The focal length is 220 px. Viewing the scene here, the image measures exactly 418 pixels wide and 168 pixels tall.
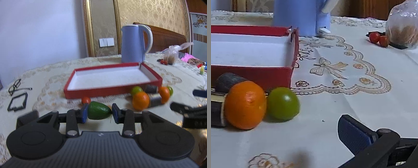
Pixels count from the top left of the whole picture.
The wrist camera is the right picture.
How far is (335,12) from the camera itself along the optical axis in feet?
3.82

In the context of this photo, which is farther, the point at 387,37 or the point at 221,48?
the point at 387,37

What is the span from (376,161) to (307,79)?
247mm

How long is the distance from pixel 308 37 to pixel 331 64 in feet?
0.52

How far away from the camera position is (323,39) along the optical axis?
0.50 m

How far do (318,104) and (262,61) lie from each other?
14.3 cm

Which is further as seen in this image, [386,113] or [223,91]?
[386,113]

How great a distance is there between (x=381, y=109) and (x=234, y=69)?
0.600 ft

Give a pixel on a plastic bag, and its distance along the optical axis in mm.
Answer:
(410, 24), 463 mm

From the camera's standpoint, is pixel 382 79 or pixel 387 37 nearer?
pixel 382 79

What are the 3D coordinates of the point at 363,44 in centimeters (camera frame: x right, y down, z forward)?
(11.5, -8.7, 49.6)

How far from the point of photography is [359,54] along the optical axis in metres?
0.43

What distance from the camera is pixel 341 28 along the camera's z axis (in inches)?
24.45

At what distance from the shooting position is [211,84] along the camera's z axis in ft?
0.82

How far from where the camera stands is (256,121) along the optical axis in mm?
200

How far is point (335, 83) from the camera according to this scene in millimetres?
313

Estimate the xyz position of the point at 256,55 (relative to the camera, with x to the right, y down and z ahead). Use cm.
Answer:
(-9.8, -4.9, 36.9)

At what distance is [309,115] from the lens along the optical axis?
0.785 feet
